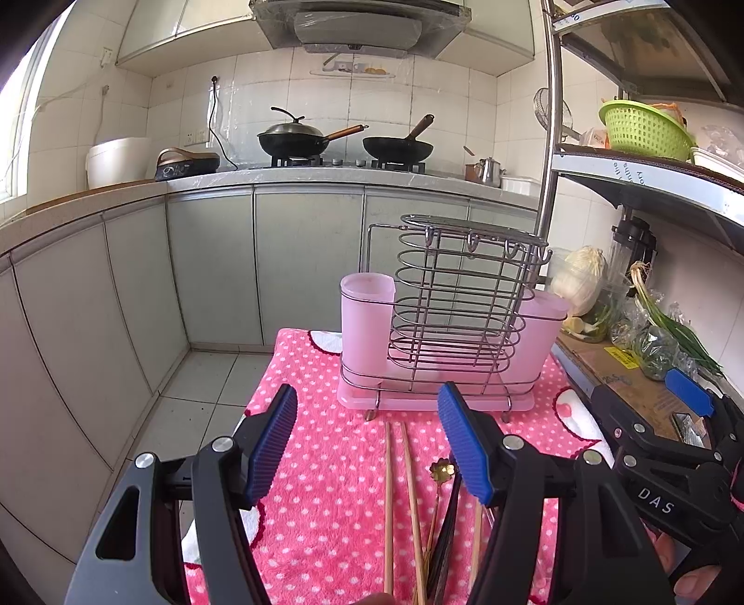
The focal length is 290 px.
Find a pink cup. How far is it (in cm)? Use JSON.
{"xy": [368, 316], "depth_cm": 30.1}
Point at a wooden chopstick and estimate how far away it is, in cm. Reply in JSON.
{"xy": [409, 463], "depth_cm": 28.3}
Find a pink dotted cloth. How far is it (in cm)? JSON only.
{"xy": [319, 551], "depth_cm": 18.9}
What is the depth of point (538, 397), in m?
0.383
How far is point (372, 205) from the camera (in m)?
0.962
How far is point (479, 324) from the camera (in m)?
1.222
